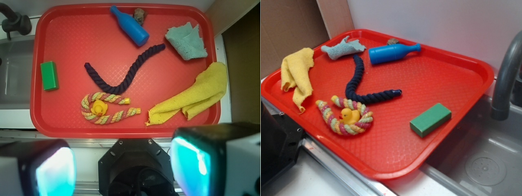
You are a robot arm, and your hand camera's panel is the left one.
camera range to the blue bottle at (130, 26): 0.278 m
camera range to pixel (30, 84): 0.290 m
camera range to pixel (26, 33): 0.296 m
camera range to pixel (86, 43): 0.299 m
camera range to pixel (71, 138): 0.282 m
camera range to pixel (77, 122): 0.284 m
